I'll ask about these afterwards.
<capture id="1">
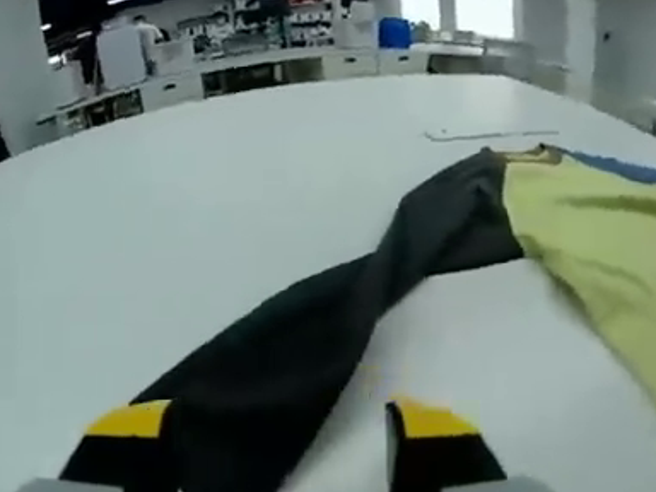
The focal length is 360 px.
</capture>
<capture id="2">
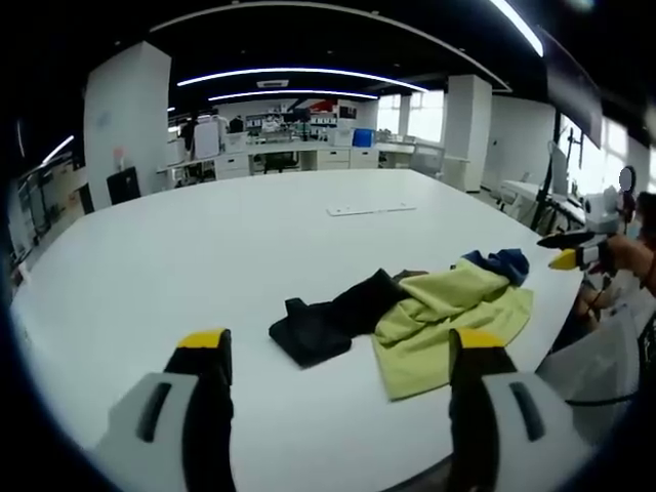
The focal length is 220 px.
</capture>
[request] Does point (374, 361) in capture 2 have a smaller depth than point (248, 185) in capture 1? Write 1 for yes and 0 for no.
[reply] 1
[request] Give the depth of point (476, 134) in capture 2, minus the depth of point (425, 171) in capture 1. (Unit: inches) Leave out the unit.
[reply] 118.7
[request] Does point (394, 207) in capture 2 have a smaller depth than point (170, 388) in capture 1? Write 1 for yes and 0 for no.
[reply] 0
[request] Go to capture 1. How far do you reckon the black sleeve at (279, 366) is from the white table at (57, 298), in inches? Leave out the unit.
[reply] 8.1
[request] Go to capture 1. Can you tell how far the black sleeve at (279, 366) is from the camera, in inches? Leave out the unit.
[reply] 6.9
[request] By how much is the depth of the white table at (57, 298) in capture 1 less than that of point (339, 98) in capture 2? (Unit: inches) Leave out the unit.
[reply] 226.1
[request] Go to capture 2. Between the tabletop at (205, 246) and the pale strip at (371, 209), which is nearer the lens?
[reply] tabletop
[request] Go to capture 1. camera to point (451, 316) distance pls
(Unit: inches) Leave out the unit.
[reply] 8.2
